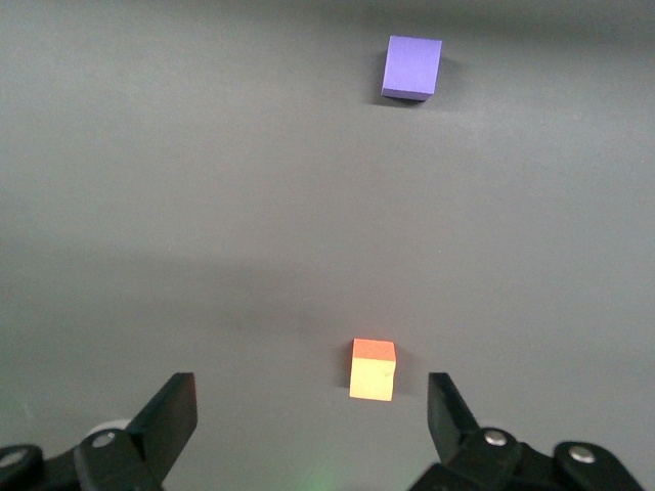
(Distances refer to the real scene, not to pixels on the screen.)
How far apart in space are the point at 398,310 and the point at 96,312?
0.482 meters

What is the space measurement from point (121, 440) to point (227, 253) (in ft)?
1.638

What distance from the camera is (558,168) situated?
20.79 inches

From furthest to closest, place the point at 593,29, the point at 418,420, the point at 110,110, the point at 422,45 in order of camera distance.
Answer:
the point at 418,420
the point at 110,110
the point at 593,29
the point at 422,45

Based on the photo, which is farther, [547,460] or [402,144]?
[402,144]

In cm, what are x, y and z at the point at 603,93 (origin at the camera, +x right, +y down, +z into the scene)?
(35.1, -19.7, 50.4)

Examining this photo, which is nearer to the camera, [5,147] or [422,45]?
[422,45]

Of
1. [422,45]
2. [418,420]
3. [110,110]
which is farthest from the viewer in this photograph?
[418,420]

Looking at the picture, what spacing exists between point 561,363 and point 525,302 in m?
0.113

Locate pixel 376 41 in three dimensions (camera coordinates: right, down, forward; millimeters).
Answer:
(60, -269, 515)

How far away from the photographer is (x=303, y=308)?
1.978 feet

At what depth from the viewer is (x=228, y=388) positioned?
2.110 ft

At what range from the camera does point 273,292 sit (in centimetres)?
60.2

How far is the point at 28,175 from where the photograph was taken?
598 millimetres

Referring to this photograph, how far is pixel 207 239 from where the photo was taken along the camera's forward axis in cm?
59.4

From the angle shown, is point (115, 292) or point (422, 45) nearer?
point (422, 45)

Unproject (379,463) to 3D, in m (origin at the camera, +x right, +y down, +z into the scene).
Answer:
(0.081, 0.357, 0.648)

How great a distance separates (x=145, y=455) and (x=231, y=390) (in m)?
0.565

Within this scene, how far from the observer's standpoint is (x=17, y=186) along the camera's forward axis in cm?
60.4

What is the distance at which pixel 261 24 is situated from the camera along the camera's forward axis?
0.523 m

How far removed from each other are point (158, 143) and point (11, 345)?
17.24 inches

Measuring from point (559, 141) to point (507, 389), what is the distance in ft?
1.205

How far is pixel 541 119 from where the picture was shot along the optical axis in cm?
51.7
